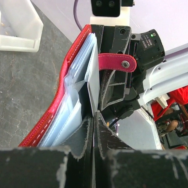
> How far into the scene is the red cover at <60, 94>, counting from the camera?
10.9 centimeters
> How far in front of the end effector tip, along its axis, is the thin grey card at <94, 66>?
2.3 centimeters
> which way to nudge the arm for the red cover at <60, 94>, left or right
left
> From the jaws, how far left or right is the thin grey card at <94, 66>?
right by 0.1 centimeters
